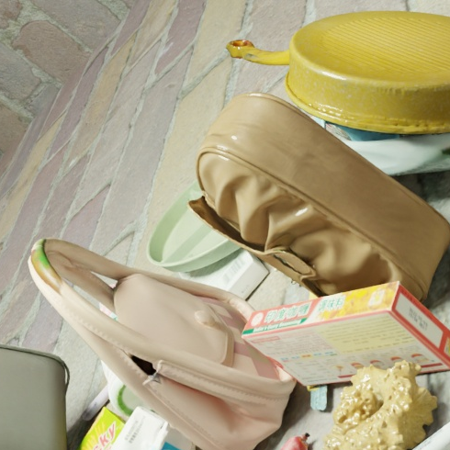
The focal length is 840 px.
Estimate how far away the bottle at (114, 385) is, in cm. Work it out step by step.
Endpoints: (100, 306), (137, 408)
Actual size ≈ 12.3 cm
Size in pixels = √((137 − 100)² + (408 − 306)²) = 109 px
Distance from the camera = focal length × actual size ÷ size in pixels = 840 × 12.3 ÷ 109 = 94.8 cm
